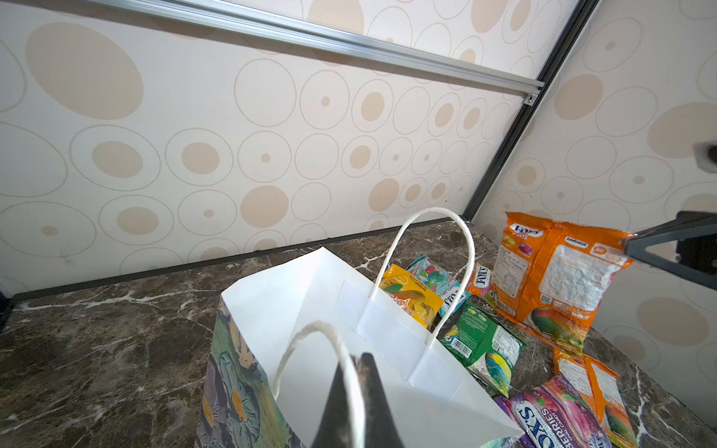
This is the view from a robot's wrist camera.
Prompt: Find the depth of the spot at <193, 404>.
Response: 0.353 m

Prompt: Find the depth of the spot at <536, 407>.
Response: 0.426 m

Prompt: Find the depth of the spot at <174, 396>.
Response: 0.355 m

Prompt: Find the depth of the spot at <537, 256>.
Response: 0.308 m

